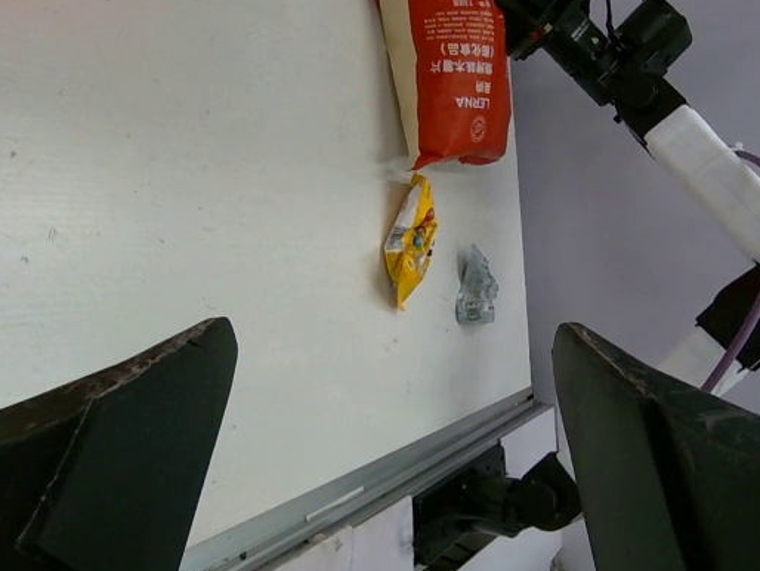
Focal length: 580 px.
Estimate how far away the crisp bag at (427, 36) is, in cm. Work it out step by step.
True size ≈ 11.9 cm
Opposite edges: (386, 44), (502, 23)
Size in pixels = √((502 − 386)² + (44 − 23)²) = 118 px
Distance = focal length × true size ÷ size in pixels = 580 × 11.9 ÷ 118 = 58.5 cm
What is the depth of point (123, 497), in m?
0.094
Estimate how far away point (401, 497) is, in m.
0.566
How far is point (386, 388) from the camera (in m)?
0.562
